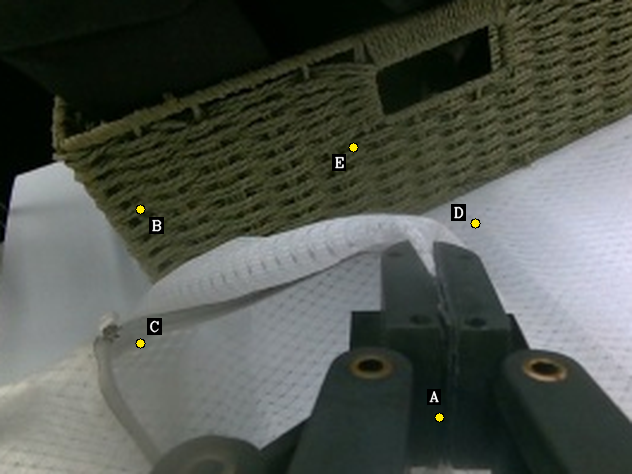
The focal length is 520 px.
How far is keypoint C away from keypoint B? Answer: 67 millimeters
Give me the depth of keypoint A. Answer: 80 millimeters
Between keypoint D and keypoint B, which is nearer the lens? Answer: Keypoint B
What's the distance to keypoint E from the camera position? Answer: 288 millimeters
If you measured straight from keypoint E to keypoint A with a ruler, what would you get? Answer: 223 millimeters
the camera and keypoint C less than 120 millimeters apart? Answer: No
